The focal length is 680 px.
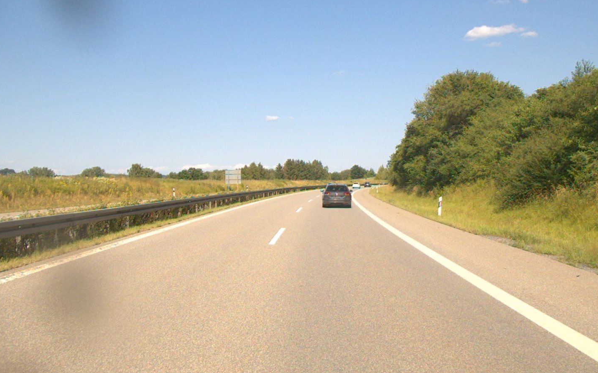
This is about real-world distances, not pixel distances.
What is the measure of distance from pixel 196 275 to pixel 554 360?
637 cm

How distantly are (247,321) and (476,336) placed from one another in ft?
7.98

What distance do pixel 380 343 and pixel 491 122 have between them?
42.4 meters

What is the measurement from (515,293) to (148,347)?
537 centimetres

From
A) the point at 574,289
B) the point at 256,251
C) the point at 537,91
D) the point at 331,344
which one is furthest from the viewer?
the point at 537,91

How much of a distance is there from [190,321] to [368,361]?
2353 mm

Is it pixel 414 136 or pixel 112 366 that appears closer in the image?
pixel 112 366

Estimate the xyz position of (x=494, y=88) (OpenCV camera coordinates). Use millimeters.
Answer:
(16410, -7833, 56215)

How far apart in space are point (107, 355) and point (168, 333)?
927 millimetres

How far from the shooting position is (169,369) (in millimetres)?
5575

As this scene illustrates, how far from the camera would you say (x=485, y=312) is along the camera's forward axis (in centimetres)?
813

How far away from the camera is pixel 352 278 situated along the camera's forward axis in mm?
10800

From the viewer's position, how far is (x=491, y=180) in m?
39.6

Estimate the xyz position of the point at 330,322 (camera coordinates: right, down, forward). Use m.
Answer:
(0.34, 1.42, 7.41)

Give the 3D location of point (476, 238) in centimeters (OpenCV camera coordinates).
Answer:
(493, 139, 1871)

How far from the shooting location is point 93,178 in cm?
7632

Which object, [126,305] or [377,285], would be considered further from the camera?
[377,285]

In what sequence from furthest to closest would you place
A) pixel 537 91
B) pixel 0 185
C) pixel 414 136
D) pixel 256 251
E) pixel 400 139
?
pixel 400 139 > pixel 414 136 > pixel 0 185 > pixel 537 91 > pixel 256 251

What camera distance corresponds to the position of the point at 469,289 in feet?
32.3

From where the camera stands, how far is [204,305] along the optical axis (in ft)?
27.7

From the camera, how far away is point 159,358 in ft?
19.3

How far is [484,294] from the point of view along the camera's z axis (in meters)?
9.31
